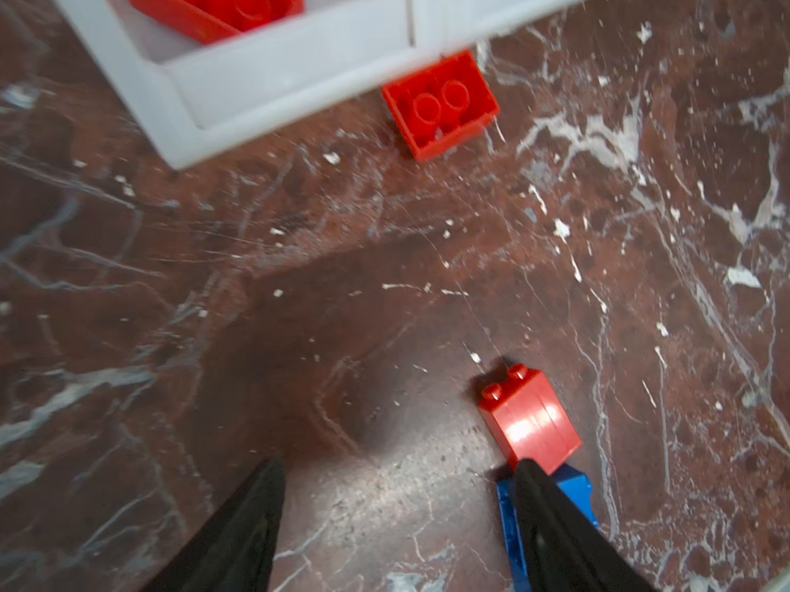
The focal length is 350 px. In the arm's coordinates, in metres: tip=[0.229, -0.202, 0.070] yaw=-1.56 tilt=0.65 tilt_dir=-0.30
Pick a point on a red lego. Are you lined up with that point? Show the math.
Red lego: pixel (522, 409)
Going straight down, the gripper lands at: (361, 423)
Gap right in the image ≈ 0.071 m
Gap up in the image ≈ 0.005 m
Image right, in the arm's axes = (cos(yaw), sin(yaw)) = (cos(-1.56), sin(-1.56)) = (0.011, -1.000)
Image up, in the arm's axes = (-sin(yaw), cos(yaw)) = (1.000, 0.011)
Move = gap right * image right + gap up * image up = 0.071 * (0.011, -1.000) + 0.005 * (1.000, 0.011) = (0.006, -0.071) m
New position = tip + move = (0.229, -0.202) + (0.006, -0.071) = (0.235, -0.273) m
Distance to move = sqrt(0.006^2 + (-0.071)^2) = 0.071 m
Lined up (within 0.02 m)? 0.071 >= 0.02, so no
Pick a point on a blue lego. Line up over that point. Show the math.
Blue lego: pixel (574, 483)
Going straight down, the gripper lands at: (361, 423)
Gap right in the image ≈ 0.096 m
Gap up in the image ≈ -0.027 m
Image right, in the arm's axes = (cos(yaw), sin(yaw)) = (cos(-1.56), sin(-1.56)) = (0.011, -1.000)
Image up, in the arm's axes = (-sin(yaw), cos(yaw)) = (1.000, 0.011)
Move = gap right * image right + gap up * image up = 0.096 * (0.011, -1.000) + (-0.027) * (1.000, 0.011) = (-0.026, -0.096) m
New position = tip + move = (0.229, -0.202) + (-0.026, -0.096) = (0.203, -0.298) m
Distance to move = sqrt((-0.026)^2 + (-0.096)^2) = 0.099 m
Lined up before the move (within 0.02 m)? 0.099 >= 0.02, so no
